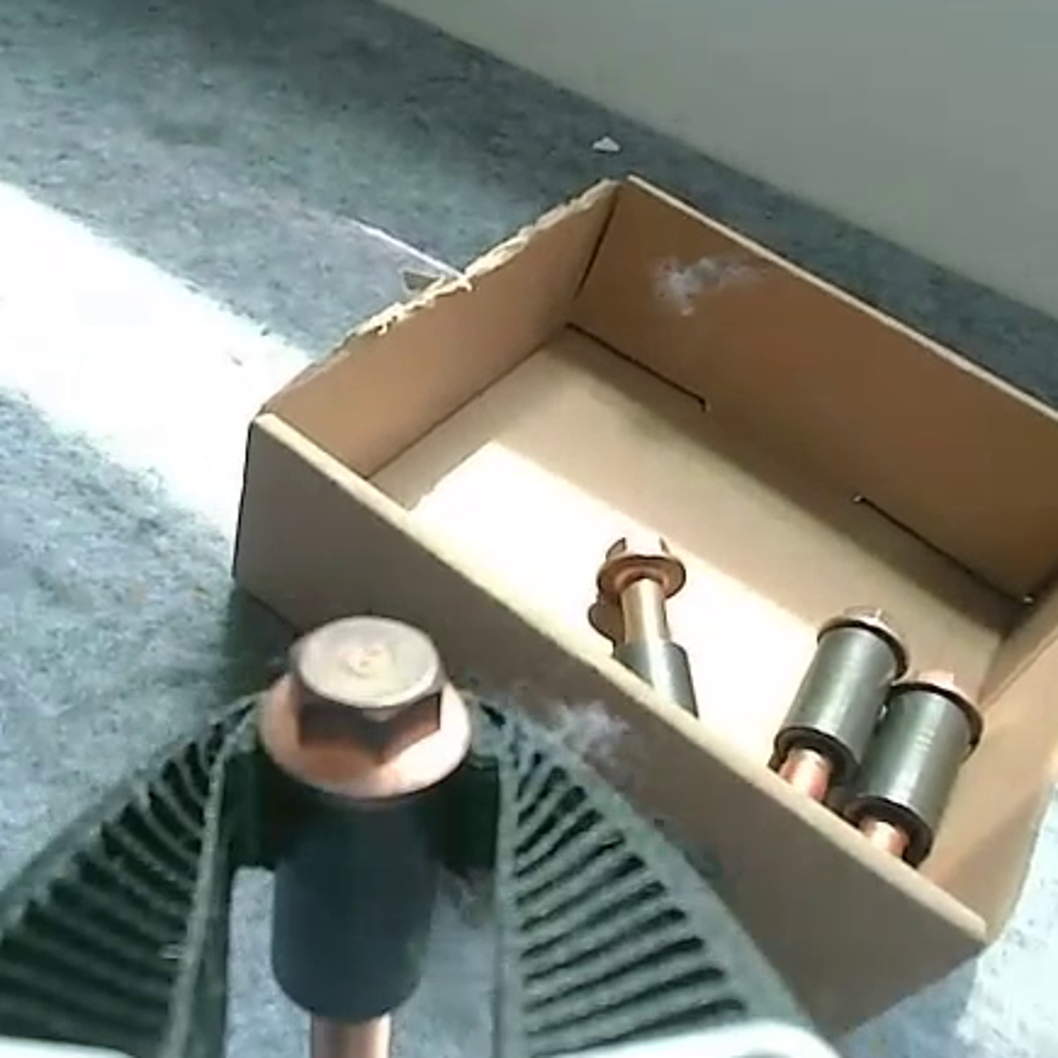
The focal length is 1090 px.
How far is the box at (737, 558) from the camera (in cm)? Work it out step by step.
Actual size ≈ 15.9 cm
Endpoints: (401, 304), (1048, 794)
Size in pixels = sqrt((1048 - 401)^2 + (794 - 304)^2) = 812 px
Distance = focal length * actual size / size in pixels = 1090 * 15.9 / 812 = 21.3 cm
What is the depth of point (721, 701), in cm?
25.2
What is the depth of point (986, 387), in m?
0.275
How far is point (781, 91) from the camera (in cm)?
42.2
